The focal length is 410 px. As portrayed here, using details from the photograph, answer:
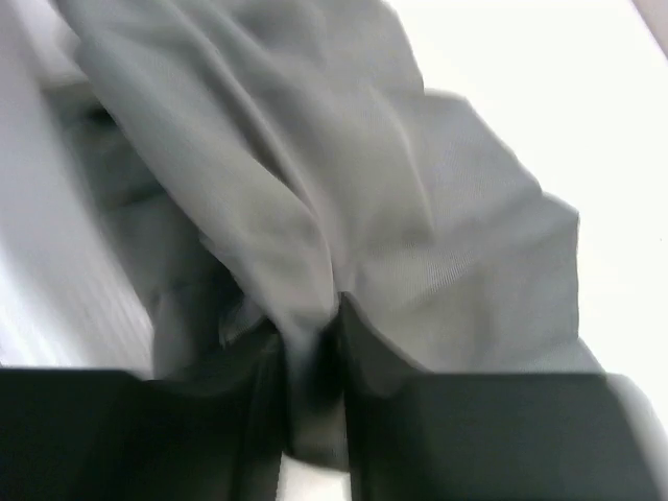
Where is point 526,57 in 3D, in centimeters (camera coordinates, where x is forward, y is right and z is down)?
(36.9, 17.5, -18.1)

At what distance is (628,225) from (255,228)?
1.203 ft

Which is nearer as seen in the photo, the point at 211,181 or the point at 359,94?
the point at 211,181

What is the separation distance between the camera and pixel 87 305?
0.182 meters

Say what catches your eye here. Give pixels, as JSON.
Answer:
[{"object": "clothing", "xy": [346, 209]}]

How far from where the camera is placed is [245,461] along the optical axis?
2.42 inches

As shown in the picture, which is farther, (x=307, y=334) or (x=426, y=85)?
(x=426, y=85)

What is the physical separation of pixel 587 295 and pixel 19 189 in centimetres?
37.1

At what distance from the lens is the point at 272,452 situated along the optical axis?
0.080 m

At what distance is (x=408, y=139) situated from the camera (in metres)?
0.233

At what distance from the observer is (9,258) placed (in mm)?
175

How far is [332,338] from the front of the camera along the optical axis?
0.128 m

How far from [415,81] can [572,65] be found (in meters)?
0.242

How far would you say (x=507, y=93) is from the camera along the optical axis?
1.123 feet

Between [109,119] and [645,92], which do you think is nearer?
[109,119]

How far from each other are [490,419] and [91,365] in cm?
19.0

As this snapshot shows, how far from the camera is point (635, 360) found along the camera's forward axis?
32.1cm

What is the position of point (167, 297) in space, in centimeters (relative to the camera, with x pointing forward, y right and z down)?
(18.2, -7.5, 1.8)
